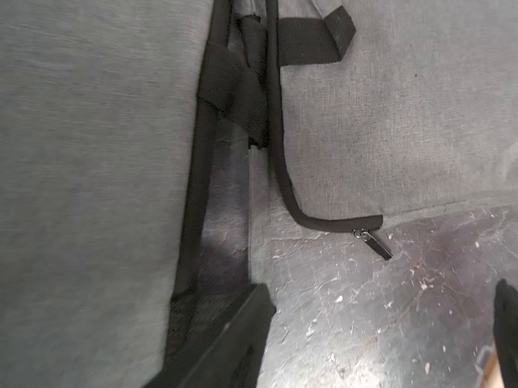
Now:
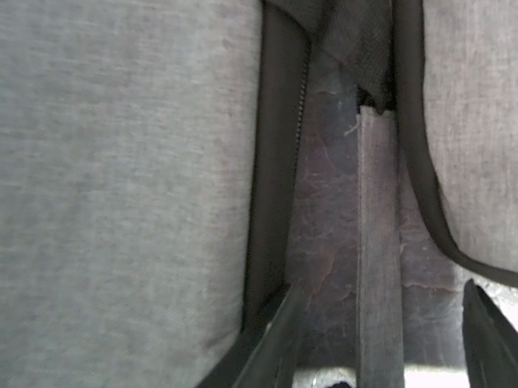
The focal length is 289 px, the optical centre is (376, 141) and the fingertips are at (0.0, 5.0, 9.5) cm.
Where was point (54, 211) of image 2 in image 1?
[52, 205]
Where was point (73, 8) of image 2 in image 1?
[77, 95]
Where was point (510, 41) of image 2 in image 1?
[318, 124]
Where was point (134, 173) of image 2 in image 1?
[112, 181]
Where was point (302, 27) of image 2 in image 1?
[217, 108]
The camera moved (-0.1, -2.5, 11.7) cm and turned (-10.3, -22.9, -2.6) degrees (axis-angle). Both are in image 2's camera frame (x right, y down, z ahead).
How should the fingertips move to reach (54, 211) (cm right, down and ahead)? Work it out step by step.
In image 1: (52, 205)
Lens distortion: small
With the camera's turn undone = (52, 205) rotated by (10.3, 22.9, 2.6) degrees = (241, 133)
Shift in x = 241 - 54 = 187 px
Pixels from centre = 241 - 376 = -135 px
Depth = (focal length * move right - pixels from centre * move ahead) / shift = (289 * (-0.1) - (-135) * 11.7) / 187 = (-28.9 - (-1579.5)) / 187 = 1550.6 / 187 = 8.3 cm
Right of the camera = (x - centre x) * depth / focal length = (54 - 376) * 8.3 / 289 = -9.2 cm
Down from the camera = (y - centre y) * depth / focal length = (211 - 141) * 8.3 / 289 = 2.0 cm
Offset = (right, down, depth) - fingertips = (-9.2, 2.0, 8.3) - (0.0, 5.0, 9.5) = (-9.2, -3.0, -1.2) cm
Between the fingers? no
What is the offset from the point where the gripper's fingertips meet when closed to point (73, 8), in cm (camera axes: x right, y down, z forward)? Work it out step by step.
In image 1: (77, 95)
Lens distortion: small
With the camera's turn undone = (77, 95) rotated by (10.3, 22.9, 2.6) degrees = (249, 49)
Shift in x = 249 - 73 = 176 px
Pixels from centre = 249 - 376 = -127 px
Depth = (focal length * move right - pixels from centre * move ahead) / shift = (289 * (-0.1) - (-127) * 11.7) / 176 = (-28.9 - (-1485.9)) / 176 = 1457 / 176 = 8.3 cm
Right of the camera: about -8.8 cm
Down from the camera: about -3.6 cm
Offset = (right, down, depth) - fingertips = (-8.8, -3.6, 8.3) - (0.0, 5.0, 9.5) = (-8.8, -8.6, -1.2) cm
Between the fingers? no
